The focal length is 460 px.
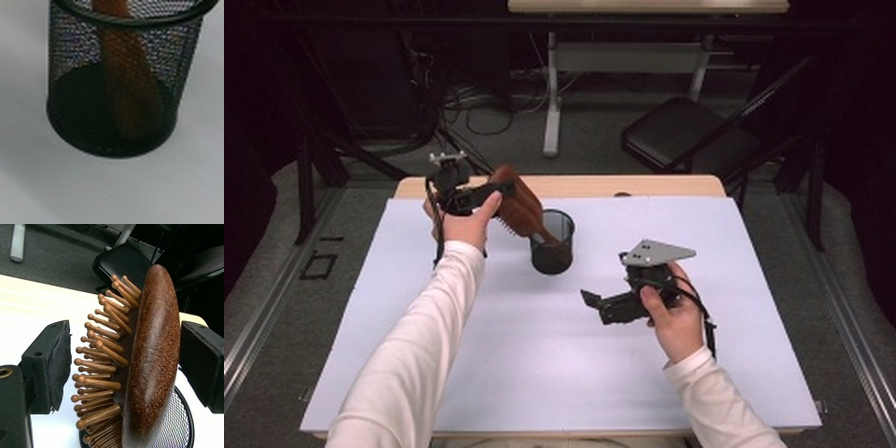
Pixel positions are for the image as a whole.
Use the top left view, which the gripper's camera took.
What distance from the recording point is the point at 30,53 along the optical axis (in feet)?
1.100

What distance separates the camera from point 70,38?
0.225m

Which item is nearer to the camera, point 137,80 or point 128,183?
point 137,80

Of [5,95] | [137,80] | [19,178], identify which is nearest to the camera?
[137,80]

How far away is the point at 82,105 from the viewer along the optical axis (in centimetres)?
25.2

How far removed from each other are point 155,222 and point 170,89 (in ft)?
0.234

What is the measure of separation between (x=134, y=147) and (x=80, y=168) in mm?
34

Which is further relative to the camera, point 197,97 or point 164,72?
point 197,97

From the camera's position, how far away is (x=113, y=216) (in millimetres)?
248

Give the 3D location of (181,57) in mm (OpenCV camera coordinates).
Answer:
(33, -27, 238)

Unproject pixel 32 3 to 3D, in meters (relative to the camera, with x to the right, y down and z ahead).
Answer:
(-0.068, -0.092, 0.382)

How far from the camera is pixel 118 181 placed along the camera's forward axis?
264 millimetres

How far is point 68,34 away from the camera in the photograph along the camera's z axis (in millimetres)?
224

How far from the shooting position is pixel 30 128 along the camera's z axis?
0.284 metres

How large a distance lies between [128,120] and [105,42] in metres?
0.057

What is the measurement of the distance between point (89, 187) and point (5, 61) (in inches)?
4.83

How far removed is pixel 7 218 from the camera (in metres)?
0.238

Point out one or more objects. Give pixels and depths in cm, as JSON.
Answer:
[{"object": "cup", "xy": [126, 63], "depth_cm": 22.5}]
